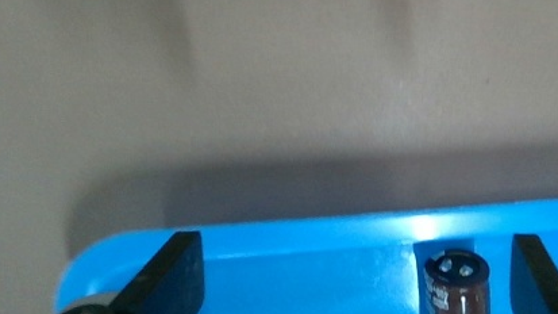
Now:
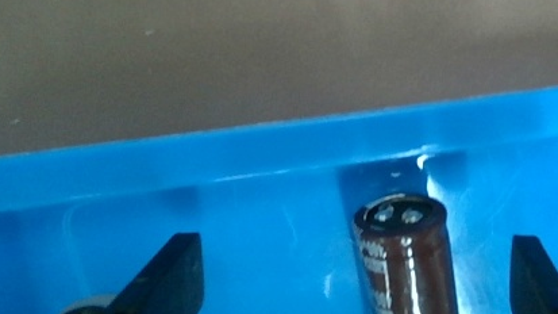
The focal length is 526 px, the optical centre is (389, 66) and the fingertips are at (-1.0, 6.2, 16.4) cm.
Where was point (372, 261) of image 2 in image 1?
[438, 301]
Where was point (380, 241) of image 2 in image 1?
[444, 288]
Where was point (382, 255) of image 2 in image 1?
[446, 298]
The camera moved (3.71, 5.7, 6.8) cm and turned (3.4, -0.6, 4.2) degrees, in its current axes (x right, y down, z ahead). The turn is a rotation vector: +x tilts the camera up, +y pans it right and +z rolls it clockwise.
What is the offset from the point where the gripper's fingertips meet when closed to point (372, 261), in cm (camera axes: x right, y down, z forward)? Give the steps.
Same point in image 1: (438, 301)
Lens distortion: small
With the camera's turn undone = (438, 301) rotated by (-3.4, 0.6, -4.2) degrees = (464, 335)
Parallax in x = 464 − 372 = 92 px
Pixels from centre = 464 − 389 = 75 px
Depth = (focal length × move right − pixels from centre × move ahead) ÷ parallax = (526 × 3.71 − 75 × 6.8) ÷ 92 = (1951.46 − 510) ÷ 92 = 1441.46 ÷ 92 = 15.7 cm
Right of the camera = (x − centre x) × depth ÷ focal length = (372 − 389) × 15.7 ÷ 526 = -0.5 cm
Down from the camera = (y − centre y) × depth ÷ focal length = (261 − 66) × 15.7 ÷ 526 = 5.8 cm
From the fingertips = (right, down, depth) − fingertips = (-0.5, 5.8, 15.7) − (-1.0, 6.2, 16.4) = (0.5, -0.4, -0.7) cm
Between the fingers? yes
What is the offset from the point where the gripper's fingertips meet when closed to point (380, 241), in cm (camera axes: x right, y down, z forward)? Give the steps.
Same point in image 1: (444, 288)
Lens distortion: small
With the camera's turn undone = (444, 288) rotated by (-3.4, 0.6, -4.2) degrees = (469, 321)
Parallax in x = 469 − 380 = 89 px
Pixels from centre = 469 − 389 = 80 px
Depth = (focal length × move right − pixels from centre × move ahead) ÷ parallax = (526 × 3.71 − 80 × 6.8) ÷ 89 = (1951.46 − 544) ÷ 89 = 1407.46 ÷ 89 = 15.8 cm
Right of the camera = (x − centre x) × depth ÷ focal length = (380 − 389) × 15.8 ÷ 526 = -0.3 cm
Down from the camera = (y − centre y) × depth ÷ focal length = (241 − 66) × 15.8 ÷ 526 = 5.3 cm
From the fingertips = (right, down, depth) − fingertips = (-0.3, 5.3, 15.8) − (-1.0, 6.2, 16.4) = (0.7, -0.9, -0.6) cm
Between the fingers? yes
